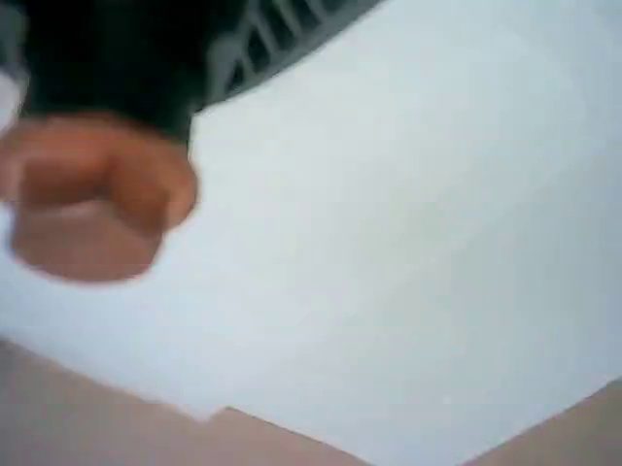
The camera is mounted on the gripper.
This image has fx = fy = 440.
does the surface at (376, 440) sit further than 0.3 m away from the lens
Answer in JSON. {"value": false}
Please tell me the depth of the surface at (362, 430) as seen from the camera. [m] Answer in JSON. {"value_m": 0.216}
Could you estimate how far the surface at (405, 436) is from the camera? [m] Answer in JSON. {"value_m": 0.212}
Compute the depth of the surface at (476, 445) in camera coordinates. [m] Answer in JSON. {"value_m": 0.205}
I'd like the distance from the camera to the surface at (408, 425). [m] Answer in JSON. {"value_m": 0.216}
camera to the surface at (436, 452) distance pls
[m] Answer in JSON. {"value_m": 0.204}
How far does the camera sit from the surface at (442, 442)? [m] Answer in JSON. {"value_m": 0.208}
